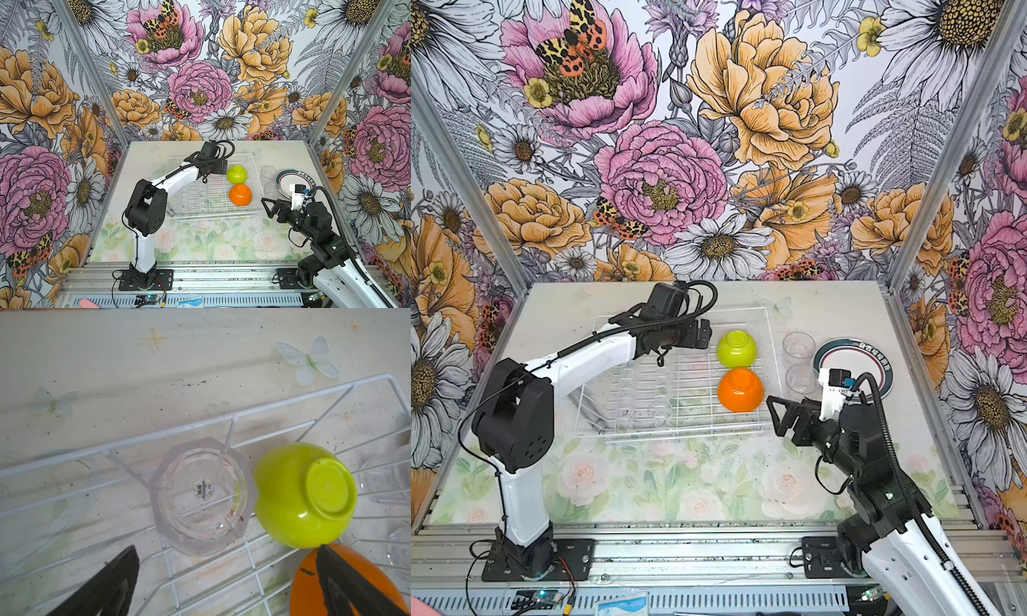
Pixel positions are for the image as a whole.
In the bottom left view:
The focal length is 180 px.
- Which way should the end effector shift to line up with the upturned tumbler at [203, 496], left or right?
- left
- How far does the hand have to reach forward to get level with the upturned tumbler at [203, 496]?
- 1.1 inches
